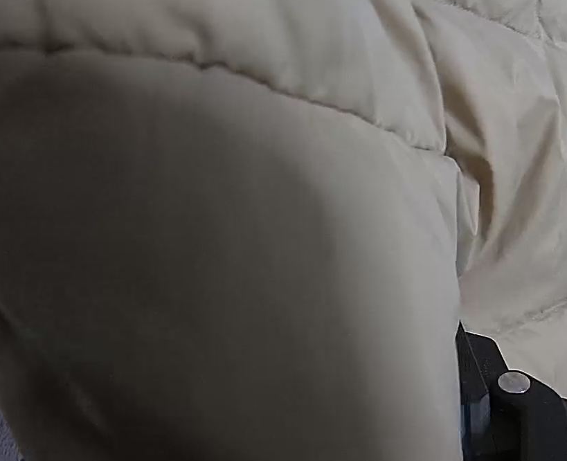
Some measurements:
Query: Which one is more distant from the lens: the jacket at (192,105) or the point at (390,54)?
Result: point at (390,54)
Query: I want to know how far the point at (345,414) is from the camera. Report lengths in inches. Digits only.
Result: 2.4
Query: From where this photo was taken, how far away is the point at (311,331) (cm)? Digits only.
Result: 6.5
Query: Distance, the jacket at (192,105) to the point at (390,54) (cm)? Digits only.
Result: 6.1
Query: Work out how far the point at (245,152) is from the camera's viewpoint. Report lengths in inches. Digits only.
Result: 2.7
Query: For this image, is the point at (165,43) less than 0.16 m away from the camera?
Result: yes
